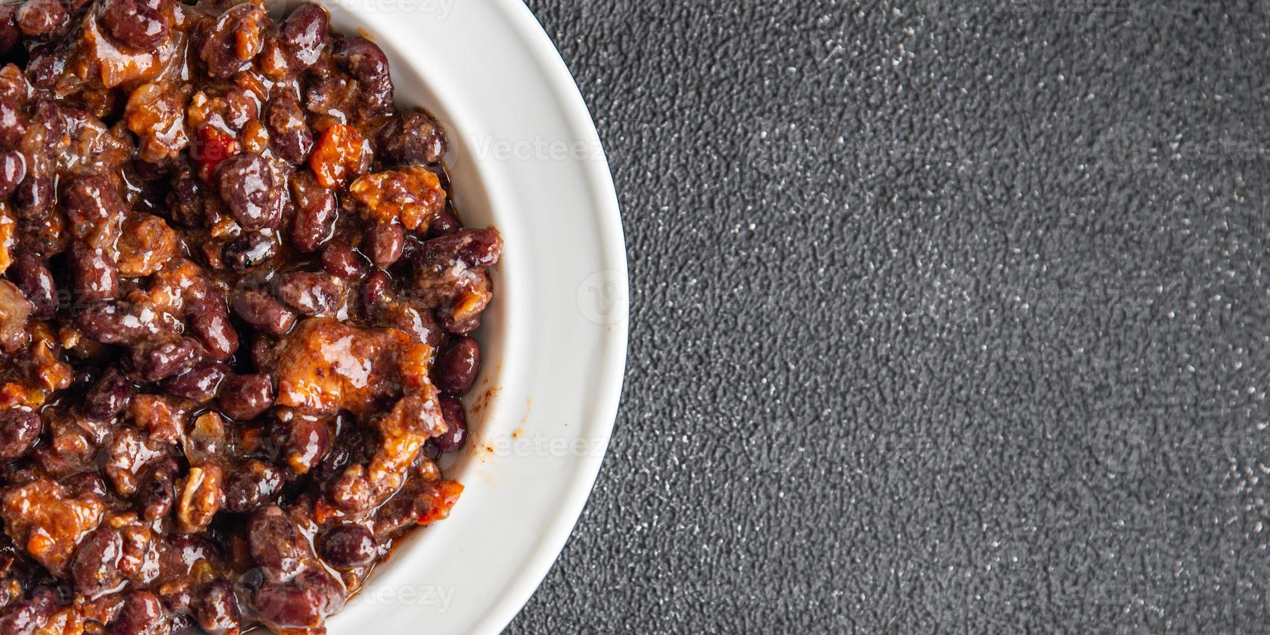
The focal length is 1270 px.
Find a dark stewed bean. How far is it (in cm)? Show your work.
Pixel: (299, 600)
Edges: (253, 607), (342, 592)
Span in the image = sqrt((342 - 253)**2 + (607 - 592)**2) = 90 px
Physical span ~ 1.8 cm
Depth = focal length * physical span / span in the image = 1270 * 1.8 / 90 = 25.4 cm
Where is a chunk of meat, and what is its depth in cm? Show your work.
Pixel: (346, 367)
Edges: (277, 372), (431, 356)
Span in the image = sqrt((431 - 277)**2 + (372 - 356)**2) = 155 px
Physical span ~ 3.2 cm
Depth = focal length * physical span / span in the image = 1270 * 3.2 / 155 = 26.2 cm
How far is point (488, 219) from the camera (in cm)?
26.9
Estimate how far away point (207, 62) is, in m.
0.254
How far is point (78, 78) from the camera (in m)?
0.246
